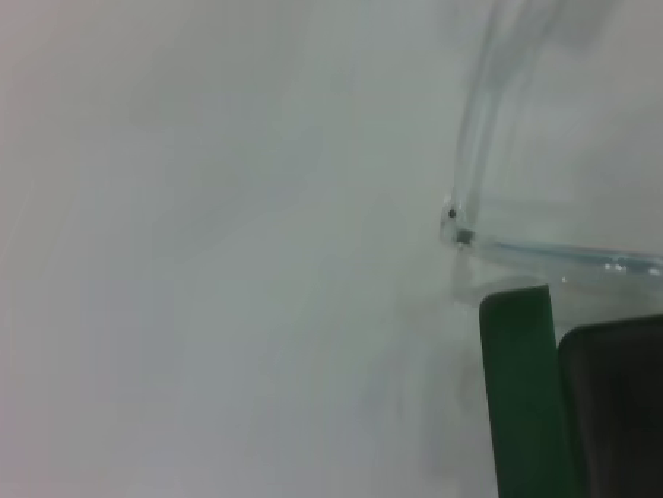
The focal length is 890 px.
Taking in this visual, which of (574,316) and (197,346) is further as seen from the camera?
(197,346)

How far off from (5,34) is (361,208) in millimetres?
228

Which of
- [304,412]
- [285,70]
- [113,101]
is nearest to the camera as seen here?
[304,412]

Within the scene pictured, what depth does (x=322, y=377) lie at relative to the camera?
31.1cm

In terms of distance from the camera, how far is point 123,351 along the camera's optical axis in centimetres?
36.0

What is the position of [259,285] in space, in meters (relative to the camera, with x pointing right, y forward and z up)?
(-0.027, 0.334, -0.014)

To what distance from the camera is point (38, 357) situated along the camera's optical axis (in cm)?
38.3

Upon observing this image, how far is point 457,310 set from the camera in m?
0.291

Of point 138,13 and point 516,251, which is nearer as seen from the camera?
point 516,251

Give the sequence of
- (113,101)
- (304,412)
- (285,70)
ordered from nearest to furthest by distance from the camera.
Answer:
(304,412)
(285,70)
(113,101)

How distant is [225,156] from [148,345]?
8.1cm

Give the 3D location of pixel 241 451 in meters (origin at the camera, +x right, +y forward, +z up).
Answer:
(-0.032, 0.321, -0.073)

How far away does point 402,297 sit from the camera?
302 mm

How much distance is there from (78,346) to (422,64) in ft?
0.599

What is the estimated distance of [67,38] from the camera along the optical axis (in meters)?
0.420

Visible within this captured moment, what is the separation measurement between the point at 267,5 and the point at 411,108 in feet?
0.280

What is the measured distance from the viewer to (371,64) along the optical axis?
0.331m

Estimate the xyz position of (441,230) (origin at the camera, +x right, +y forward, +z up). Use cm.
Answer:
(3.7, 30.1, 0.6)

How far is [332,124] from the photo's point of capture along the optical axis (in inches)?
13.13

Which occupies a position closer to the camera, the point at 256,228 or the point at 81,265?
the point at 256,228

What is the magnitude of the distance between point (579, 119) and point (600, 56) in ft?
0.070

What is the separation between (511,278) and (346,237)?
0.212 ft

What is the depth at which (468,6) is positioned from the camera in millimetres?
315
